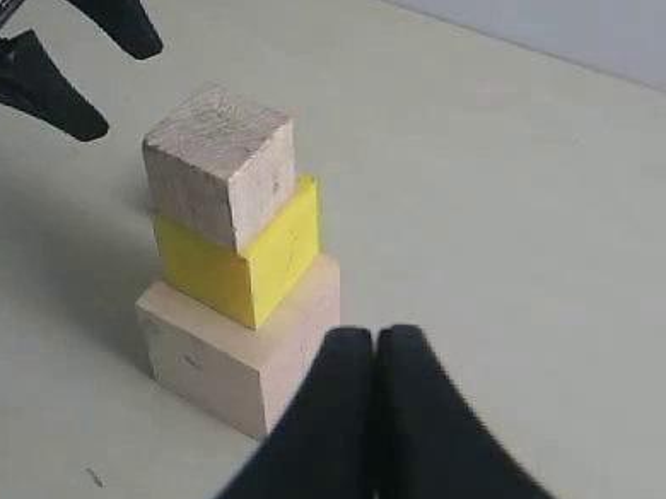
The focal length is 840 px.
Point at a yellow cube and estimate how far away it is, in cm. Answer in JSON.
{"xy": [248, 282], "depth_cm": 40.6}
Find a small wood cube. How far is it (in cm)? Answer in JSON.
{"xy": [221, 154], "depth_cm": 37.1}
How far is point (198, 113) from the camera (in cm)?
39.2
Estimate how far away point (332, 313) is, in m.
0.490
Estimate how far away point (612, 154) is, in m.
0.655
